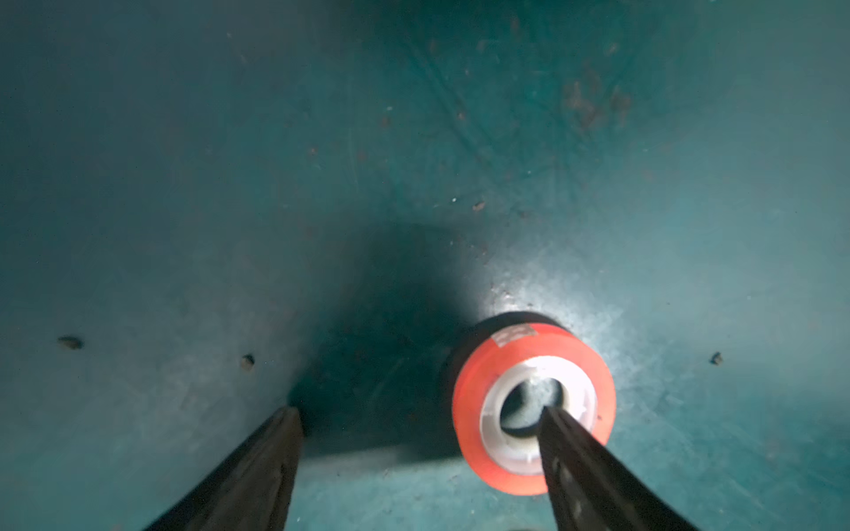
How far apart are the jaw tips and the red tape roll near (469, 401)? Reply in plain English.
=> The red tape roll near (469, 401) is located 1.8cm from the end effector's fingertips.
